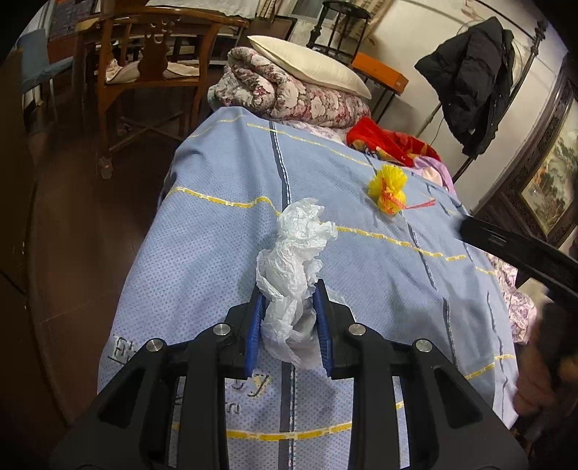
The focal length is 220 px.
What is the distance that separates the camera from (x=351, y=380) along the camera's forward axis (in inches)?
4.43

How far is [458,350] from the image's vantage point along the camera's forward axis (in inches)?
5.85

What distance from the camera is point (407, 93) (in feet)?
3.968

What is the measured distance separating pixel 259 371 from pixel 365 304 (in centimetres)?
9.2

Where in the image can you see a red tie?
(388, 194)

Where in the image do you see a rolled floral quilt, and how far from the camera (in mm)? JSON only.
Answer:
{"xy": [289, 97], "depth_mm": 709}

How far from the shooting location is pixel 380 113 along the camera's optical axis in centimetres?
139.9

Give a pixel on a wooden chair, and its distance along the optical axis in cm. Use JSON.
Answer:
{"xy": [151, 68], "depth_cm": 48.2}

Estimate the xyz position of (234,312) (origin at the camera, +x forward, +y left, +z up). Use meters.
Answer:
(0.087, 0.023, -0.034)

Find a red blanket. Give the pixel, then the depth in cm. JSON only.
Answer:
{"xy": [390, 141], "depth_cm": 89.2}

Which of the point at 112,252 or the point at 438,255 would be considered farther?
the point at 112,252

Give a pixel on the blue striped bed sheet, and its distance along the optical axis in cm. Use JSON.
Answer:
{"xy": [217, 253], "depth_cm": 14.0}

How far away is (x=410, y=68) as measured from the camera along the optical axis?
1.109m

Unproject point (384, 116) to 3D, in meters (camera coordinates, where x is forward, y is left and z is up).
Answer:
(1.414, -0.714, 0.863)

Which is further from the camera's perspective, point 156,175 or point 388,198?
point 156,175

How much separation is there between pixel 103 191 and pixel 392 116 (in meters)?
1.817

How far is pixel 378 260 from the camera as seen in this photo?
7.46 inches

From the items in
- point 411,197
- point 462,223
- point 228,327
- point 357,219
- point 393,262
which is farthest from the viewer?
point 411,197

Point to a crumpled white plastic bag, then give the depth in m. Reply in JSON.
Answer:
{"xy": [296, 253], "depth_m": 0.110}

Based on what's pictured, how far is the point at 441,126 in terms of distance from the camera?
42.02 inches

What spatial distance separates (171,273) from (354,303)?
4.98 inches

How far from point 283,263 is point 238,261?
49mm

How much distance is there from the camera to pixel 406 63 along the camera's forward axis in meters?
1.107
